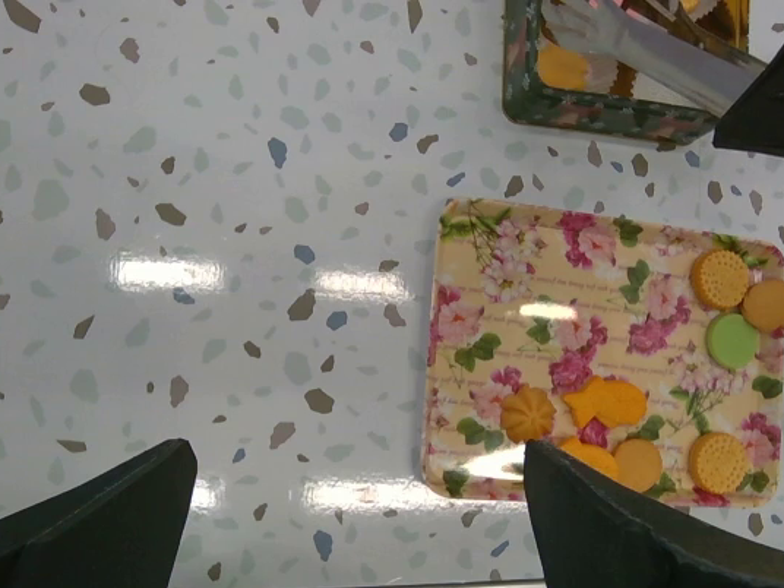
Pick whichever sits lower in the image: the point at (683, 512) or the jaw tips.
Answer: the point at (683, 512)
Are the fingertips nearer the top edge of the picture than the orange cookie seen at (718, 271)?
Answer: no
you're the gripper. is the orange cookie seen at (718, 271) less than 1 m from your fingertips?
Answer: yes
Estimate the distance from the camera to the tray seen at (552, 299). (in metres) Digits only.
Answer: 0.427
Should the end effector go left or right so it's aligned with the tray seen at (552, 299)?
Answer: right
